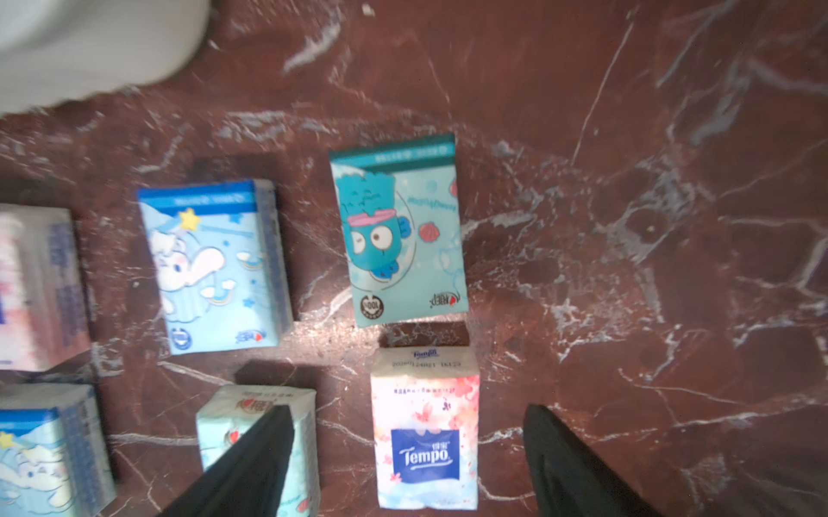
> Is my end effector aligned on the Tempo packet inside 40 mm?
No.
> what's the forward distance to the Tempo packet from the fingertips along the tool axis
About 26 mm.
